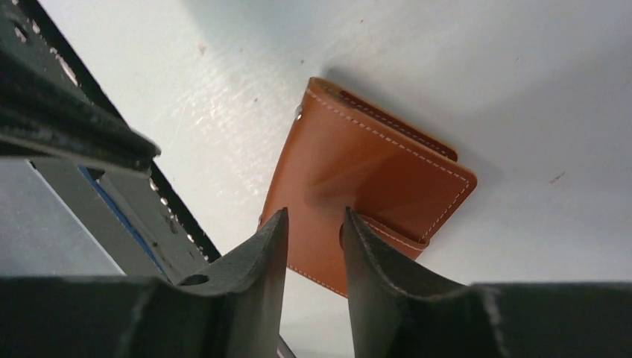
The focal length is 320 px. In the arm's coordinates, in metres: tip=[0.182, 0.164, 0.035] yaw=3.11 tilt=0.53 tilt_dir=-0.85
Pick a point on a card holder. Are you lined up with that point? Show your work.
Card holder: pixel (361, 162)
Where the gripper would land: (322, 204)
Gap right in the image ~ 0.017 m
Gap up in the image ~ 0.027 m
Image right, in the arm's axes = (cos(yaw), sin(yaw)) = (cos(3.11), sin(3.11)) = (-1.000, 0.032)
Image up, in the arm's axes = (-sin(yaw), cos(yaw)) = (-0.032, -1.000)
Move = gap right * image right + gap up * image up = 0.017 * (-1.000, 0.032) + 0.027 * (-0.032, -1.000) = (-0.018, -0.026) m
Goal = tip + move = (0.182, 0.164) + (-0.018, -0.026) = (0.164, 0.138) m
Length of the move = sqrt((-0.018)**2 + (-0.026)**2) = 0.032 m
Lined up (within 0.02 m)? 0.032 >= 0.02, so no
